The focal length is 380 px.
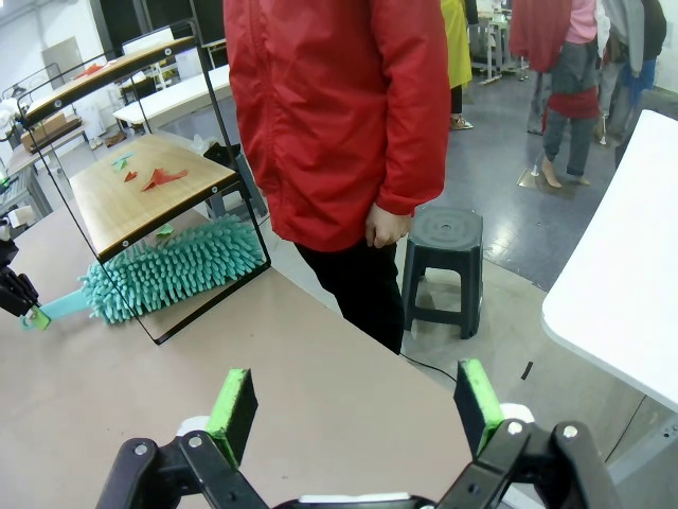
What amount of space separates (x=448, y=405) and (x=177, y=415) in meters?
0.305

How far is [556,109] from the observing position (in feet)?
6.158

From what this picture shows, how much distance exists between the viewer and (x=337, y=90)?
50.7 centimetres

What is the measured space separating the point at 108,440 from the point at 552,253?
1929mm

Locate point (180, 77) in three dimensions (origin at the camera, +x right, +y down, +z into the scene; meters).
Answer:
(-2.107, -2.476, 4.361)

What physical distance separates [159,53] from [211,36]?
7.017 metres

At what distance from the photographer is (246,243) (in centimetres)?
58.4

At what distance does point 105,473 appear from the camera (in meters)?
0.338

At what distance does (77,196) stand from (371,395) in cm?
56.1

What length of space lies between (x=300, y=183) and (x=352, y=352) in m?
0.303

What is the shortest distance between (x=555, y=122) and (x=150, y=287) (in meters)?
2.299

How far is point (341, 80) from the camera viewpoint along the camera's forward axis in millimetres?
499

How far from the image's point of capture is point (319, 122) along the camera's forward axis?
536mm

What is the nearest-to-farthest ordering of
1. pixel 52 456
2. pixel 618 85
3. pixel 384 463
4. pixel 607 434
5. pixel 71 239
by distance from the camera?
pixel 384 463
pixel 52 456
pixel 71 239
pixel 607 434
pixel 618 85

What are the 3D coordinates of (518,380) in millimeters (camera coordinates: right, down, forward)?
(636, 410, 1208)

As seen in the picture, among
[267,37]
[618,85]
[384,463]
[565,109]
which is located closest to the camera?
[384,463]

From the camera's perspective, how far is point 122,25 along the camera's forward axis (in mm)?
4568

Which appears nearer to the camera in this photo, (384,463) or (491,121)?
(384,463)

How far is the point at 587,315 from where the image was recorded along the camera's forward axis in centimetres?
40.7

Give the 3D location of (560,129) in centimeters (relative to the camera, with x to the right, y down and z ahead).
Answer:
(134.8, -81.5, 194.8)

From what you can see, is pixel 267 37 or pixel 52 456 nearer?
pixel 52 456

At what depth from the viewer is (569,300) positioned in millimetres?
431

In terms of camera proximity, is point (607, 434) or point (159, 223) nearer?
point (159, 223)
